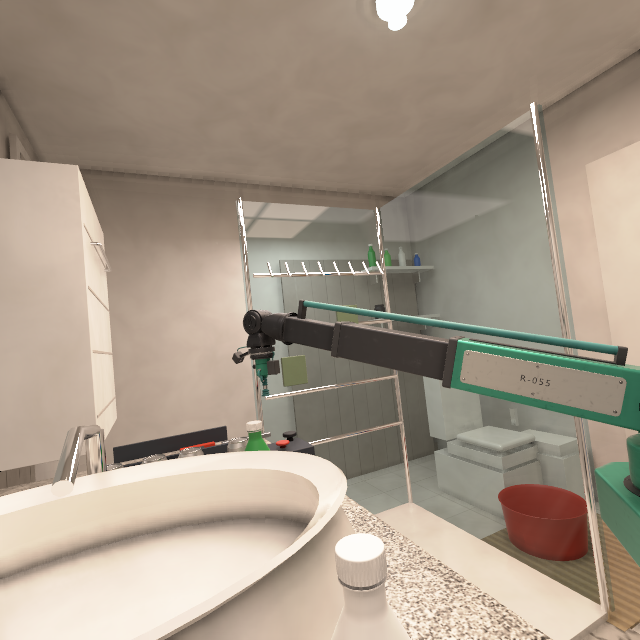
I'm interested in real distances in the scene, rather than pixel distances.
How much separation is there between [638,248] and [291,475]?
243.2 cm

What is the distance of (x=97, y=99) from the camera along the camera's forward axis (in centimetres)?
199.8

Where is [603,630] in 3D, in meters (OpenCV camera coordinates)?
(1.114, 1.220, 1.433)

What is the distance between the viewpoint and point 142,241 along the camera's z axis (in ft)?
9.212

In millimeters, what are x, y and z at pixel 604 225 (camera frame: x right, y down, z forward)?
(1732, -575, 2220)

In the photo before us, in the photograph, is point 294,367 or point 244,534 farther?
point 294,367

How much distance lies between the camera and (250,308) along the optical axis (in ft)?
7.357

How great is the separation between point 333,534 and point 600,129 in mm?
2866

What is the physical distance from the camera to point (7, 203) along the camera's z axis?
1.250m

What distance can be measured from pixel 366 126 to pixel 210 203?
4.580 feet

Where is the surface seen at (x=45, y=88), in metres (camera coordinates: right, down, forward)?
(-1.415, -1.193, 1.880)

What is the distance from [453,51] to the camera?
1.924 metres

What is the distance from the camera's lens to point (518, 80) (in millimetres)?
2213

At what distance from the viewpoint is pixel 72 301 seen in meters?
1.302

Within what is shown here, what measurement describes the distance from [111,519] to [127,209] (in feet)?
8.631

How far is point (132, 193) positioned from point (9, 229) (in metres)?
1.743

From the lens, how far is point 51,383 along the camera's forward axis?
4.114 feet

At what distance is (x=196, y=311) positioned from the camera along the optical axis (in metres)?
2.926

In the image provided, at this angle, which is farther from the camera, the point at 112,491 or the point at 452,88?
the point at 452,88

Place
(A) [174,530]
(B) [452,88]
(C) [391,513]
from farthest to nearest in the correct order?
(C) [391,513] > (B) [452,88] > (A) [174,530]

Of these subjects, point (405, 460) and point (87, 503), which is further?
point (405, 460)

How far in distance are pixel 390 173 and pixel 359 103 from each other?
1.116 meters

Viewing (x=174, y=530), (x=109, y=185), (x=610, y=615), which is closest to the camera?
(x=174, y=530)
